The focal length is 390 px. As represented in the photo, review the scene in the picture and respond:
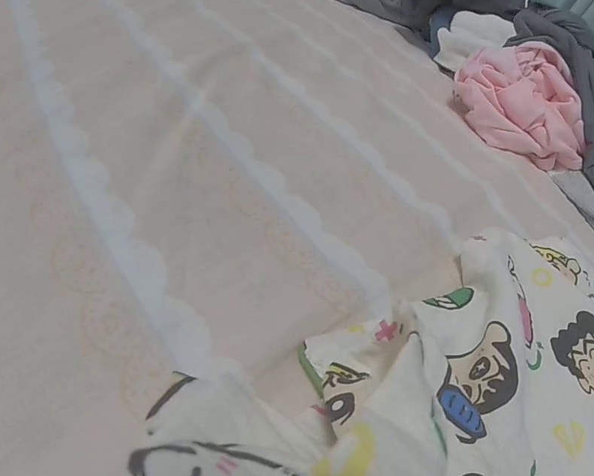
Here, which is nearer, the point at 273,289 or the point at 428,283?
the point at 273,289

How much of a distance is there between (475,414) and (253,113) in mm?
207

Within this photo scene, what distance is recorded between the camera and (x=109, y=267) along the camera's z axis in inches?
5.56

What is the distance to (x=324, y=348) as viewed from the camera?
13.4 cm

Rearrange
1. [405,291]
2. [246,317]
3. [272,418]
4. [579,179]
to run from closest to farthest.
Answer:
[272,418] < [246,317] < [405,291] < [579,179]

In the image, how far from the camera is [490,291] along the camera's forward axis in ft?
0.55

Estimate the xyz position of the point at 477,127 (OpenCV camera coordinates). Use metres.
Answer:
(0.166, -0.115, 0.360)

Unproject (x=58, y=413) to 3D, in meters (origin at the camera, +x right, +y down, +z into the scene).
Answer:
(-0.072, 0.045, 0.101)

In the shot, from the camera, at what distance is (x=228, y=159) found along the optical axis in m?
0.20

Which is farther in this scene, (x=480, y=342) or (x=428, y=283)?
(x=428, y=283)

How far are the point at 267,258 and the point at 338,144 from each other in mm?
113

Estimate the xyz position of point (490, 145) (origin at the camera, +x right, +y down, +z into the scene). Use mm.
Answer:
(179, -99, 355)

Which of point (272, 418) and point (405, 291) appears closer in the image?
point (272, 418)

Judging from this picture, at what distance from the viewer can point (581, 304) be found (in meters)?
0.19

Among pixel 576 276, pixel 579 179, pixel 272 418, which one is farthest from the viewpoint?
pixel 579 179

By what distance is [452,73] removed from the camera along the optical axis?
0.48 meters

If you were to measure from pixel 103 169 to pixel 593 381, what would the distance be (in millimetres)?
270

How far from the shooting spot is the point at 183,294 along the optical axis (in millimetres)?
141

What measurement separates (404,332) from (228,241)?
0.08m

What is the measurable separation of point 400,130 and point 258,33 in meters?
0.16

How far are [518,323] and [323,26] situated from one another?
1.317ft

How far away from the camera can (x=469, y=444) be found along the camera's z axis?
98mm

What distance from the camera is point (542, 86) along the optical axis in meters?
0.36
